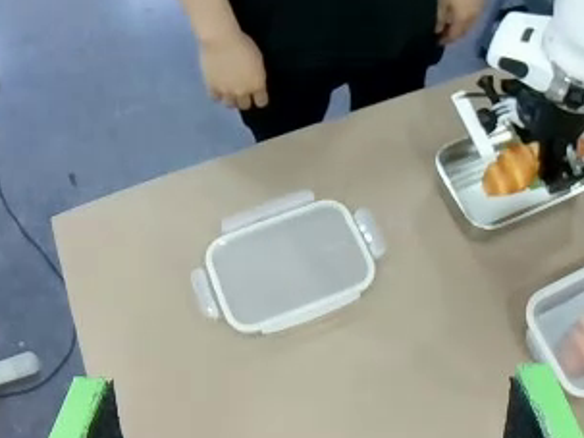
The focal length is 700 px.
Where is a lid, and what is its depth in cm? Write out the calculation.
Pixel: (290, 269)
Opposite edges: (204, 296), (371, 231)
Span in the image = sqrt((371 - 204)**2 + (296 - 231)**2) = 179 px
Actual span ~ 21.6 cm
Distance = focal length * actual span / span in the image = 700 * 21.6 / 179 = 84.5 cm
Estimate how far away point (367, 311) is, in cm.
80.7
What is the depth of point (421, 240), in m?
0.850
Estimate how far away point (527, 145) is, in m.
0.708
